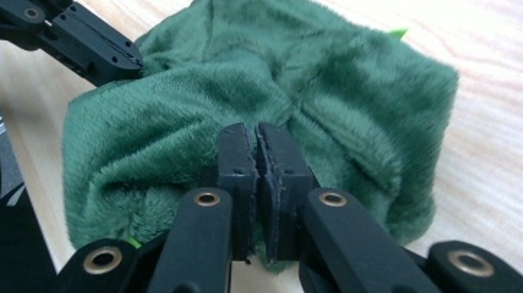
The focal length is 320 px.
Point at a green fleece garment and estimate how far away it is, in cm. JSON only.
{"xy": [257, 58], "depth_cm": 13.9}
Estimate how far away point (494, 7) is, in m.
0.197
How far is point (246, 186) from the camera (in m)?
0.075
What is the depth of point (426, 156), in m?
0.112
